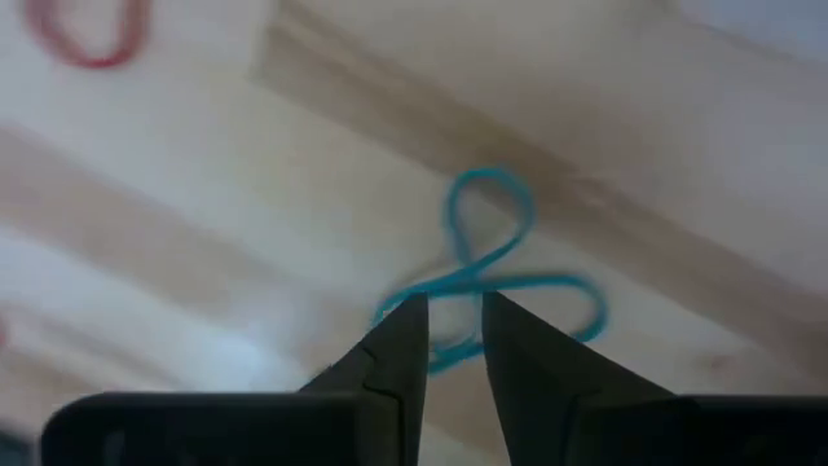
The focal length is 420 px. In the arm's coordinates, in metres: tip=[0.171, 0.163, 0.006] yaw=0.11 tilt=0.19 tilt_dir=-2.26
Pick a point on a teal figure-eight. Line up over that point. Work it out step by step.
Teal figure-eight: at (515, 284)
Going straight down, the gripper lands at: (459, 264)
Gap right in the picture ≈ 0.018 m
Gap up in the picture ≈ -0.005 m
Picture right, in the arm's axes = (cos(yaw), sin(yaw)) = (cos(0.11), sin(0.11)) = (0.994, 0.110)
Picture up, in the arm's axes = (-sin(yaw), cos(yaw)) = (-0.110, 0.994)
Move = gap right × picture right + gap up × picture up = 0.018 × (0.994, 0.110) + (-0.005) × (-0.110, 0.994) = (0.018, -0.003) m
Target = tip + move = (0.171, 0.163) + (0.018, -0.003) = (0.189, 0.160) m
Distance to move = √(0.018² + (-0.003)²) = 0.018 m
Lined up to begin with (within 0.02 m)? 0.018 < 0.02, so yes
